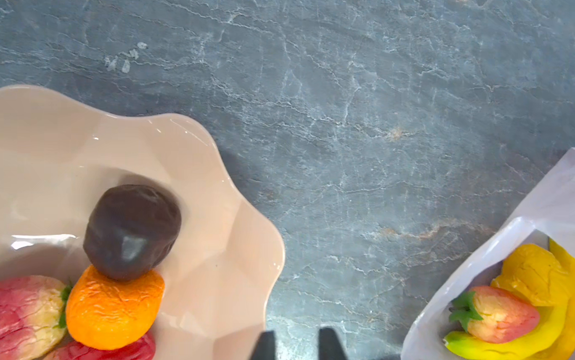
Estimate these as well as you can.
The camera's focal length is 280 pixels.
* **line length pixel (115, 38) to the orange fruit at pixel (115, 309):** 19.9 centimetres.
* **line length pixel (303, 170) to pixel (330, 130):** 4.8 centimetres.
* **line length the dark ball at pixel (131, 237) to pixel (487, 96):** 40.7 centimetres.
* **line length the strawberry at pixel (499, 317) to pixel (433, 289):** 6.3 centimetres.
